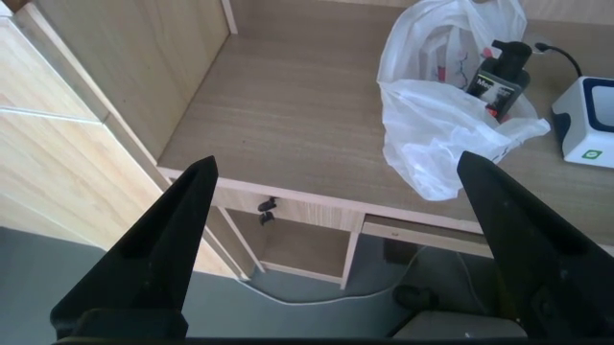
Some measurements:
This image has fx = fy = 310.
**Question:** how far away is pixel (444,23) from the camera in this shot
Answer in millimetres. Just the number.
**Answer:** 566

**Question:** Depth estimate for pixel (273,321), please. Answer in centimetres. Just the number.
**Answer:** 103.1

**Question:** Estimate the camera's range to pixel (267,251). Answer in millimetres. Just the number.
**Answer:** 1018

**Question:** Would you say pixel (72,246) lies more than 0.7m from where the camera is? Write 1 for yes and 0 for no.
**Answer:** 1

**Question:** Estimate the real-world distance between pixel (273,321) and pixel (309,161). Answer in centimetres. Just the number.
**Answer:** 75.5

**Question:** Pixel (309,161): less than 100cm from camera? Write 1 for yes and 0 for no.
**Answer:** 1

